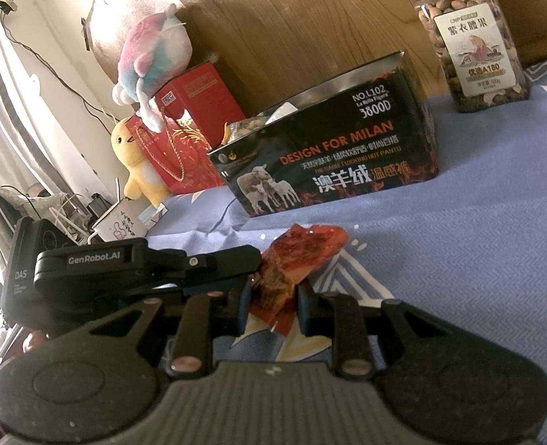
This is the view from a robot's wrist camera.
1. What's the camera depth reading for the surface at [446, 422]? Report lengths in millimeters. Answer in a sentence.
The distance between the camera and the surface at [446, 422] comes out to 36 mm.
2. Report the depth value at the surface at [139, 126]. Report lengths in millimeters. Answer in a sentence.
Along the camera's viewing axis, the surface at [139, 126] is 479 mm out.
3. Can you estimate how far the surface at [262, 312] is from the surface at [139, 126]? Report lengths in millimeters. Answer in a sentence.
Measured in 3D, the distance from the surface at [139, 126] to the surface at [262, 312] is 481 mm.
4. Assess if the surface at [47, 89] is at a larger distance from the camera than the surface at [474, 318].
Yes.
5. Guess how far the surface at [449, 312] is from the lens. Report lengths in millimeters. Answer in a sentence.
The surface at [449, 312] sits 109 mm from the camera.
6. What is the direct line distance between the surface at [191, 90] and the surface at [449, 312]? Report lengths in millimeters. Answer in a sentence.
Going straight from the surface at [191, 90] to the surface at [449, 312] covers 427 mm.
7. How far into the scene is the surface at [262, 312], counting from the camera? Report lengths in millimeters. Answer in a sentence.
The estimated depth of the surface at [262, 312] from the camera is 132 mm.
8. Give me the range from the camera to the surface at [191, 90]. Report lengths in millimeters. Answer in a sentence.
The camera sees the surface at [191, 90] at a depth of 395 mm.
